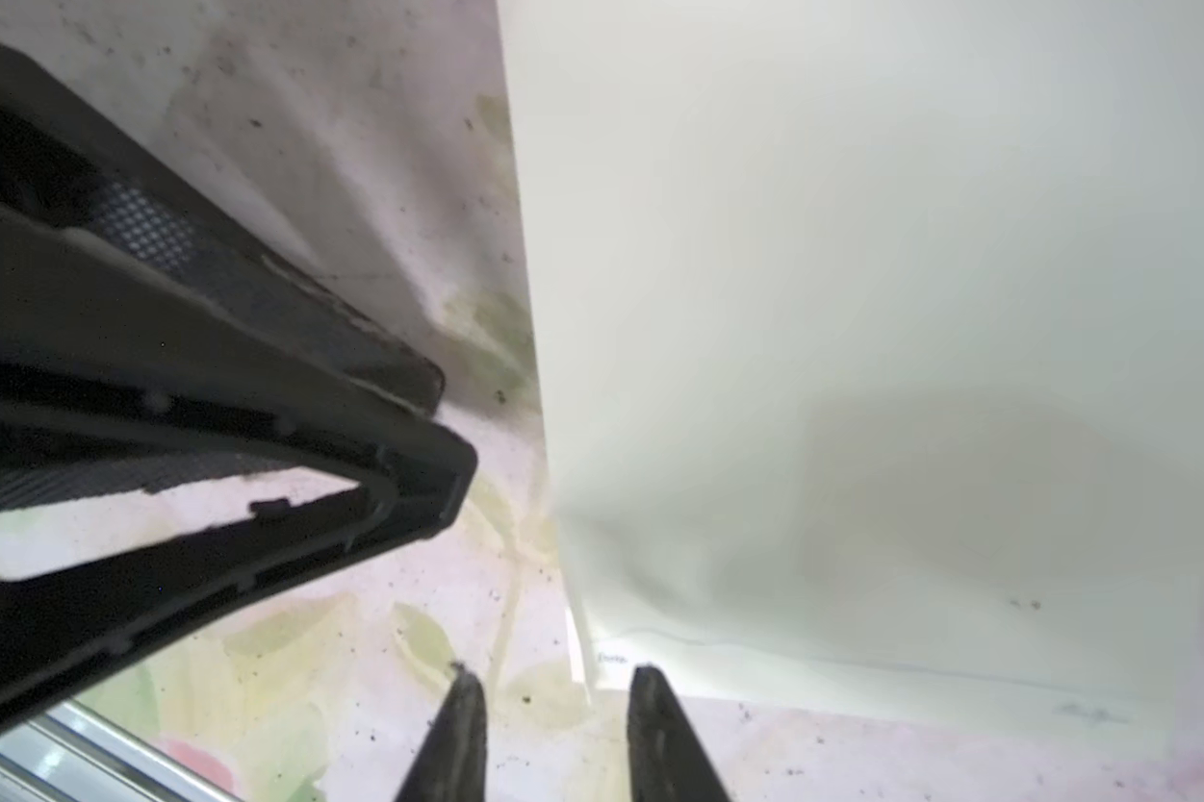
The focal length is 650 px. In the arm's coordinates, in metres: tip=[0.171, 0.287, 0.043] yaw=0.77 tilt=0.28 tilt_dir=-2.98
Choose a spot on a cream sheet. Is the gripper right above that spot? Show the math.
Cream sheet: pixel (920, 34)
Where the gripper would land: (588, 584)
Error right in the image ≈ 0.041 m
Error up in the image ≈ 0.087 m
Image right, in the arm's axes = (cos(yaw), sin(yaw)) = (cos(0.77), sin(0.77)) = (0.718, 0.696)
Image up, in the arm's axes = (-sin(yaw), cos(yaw)) = (-0.696, 0.718)
Move = error right * image right + error up * image up = 0.041 * (0.718, 0.696) + 0.087 * (-0.696, 0.718) = (-0.031, 0.091) m
Goal = tip + move = (0.171, 0.287) + (-0.031, 0.091) = (0.140, 0.378) m
Length of the move = sqrt((-0.031)^2 + 0.091^2) = 0.096 m
Lined up (within 0.02 m)? 0.096 >= 0.02, so no
